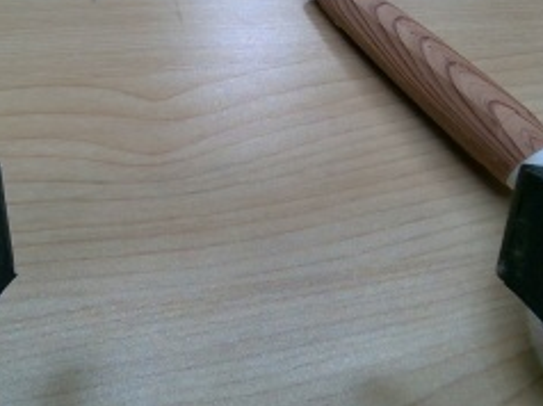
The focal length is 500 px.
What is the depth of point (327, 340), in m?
0.117
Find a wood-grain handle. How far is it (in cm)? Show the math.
Location: (487, 119)
Opposite edges: (415, 99), (456, 53)
Size in pixels = sqrt((456 - 415)^2 + (99 - 53)^2) = 62 px
Actual size ≈ 1.9 cm
Distance from the camera = focal length * actual size / size in pixels = 500 * 1.9 / 62 = 15.3 cm
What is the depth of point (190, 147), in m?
0.156
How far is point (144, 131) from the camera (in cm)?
16.0
